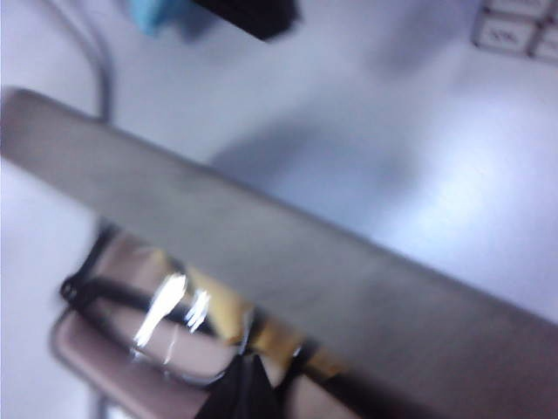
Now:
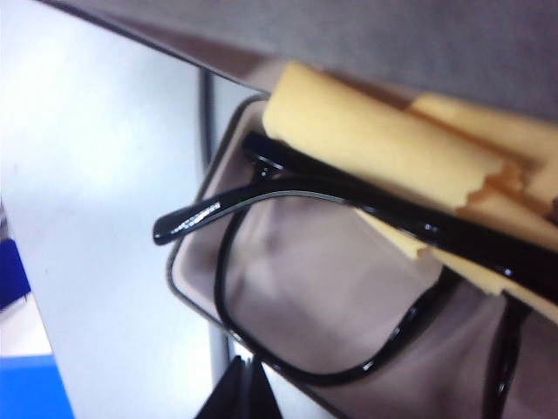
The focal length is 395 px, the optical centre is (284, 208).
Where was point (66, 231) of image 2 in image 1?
out of view
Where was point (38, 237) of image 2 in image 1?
out of view
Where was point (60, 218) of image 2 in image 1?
out of view
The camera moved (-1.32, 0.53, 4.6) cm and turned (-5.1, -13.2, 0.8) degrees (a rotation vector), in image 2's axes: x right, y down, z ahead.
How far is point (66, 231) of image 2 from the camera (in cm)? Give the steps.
Same point in image 1: out of view, so can't triangulate
Depth ≈ 18.3 cm
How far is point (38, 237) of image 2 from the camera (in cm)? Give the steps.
Same point in image 1: out of view, so can't triangulate
Depth ≈ 19.4 cm
